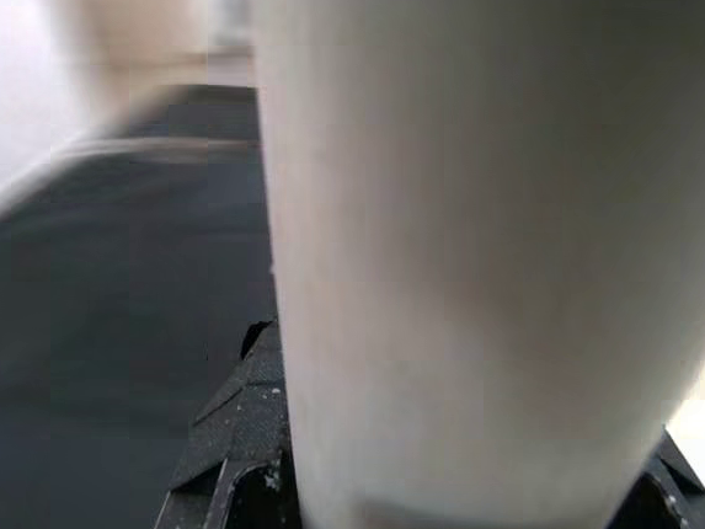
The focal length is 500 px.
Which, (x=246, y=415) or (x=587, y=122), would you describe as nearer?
(x=587, y=122)

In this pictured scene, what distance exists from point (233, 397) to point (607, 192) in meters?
0.052

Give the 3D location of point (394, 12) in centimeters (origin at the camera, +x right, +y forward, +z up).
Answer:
(0.3, 3.7, 1.9)

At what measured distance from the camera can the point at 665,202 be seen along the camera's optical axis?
0.132 feet

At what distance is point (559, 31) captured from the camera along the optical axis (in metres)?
0.035

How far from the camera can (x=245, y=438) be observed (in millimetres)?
61

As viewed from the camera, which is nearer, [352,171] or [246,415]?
[352,171]

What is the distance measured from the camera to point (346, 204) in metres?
0.046

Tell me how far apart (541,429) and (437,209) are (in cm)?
2.9

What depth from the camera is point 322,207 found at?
4.7 cm

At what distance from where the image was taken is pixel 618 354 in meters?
0.049

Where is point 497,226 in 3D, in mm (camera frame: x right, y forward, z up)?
(12, 42, 3)

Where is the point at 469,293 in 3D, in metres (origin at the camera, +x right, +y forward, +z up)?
(0.011, 0.045, -0.003)

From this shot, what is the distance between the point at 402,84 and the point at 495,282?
0.019 m

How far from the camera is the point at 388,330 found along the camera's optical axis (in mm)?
50

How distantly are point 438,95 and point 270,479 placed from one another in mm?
46

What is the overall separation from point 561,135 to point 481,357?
0.022 m

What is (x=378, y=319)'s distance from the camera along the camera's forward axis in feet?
0.165

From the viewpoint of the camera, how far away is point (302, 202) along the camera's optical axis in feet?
0.161
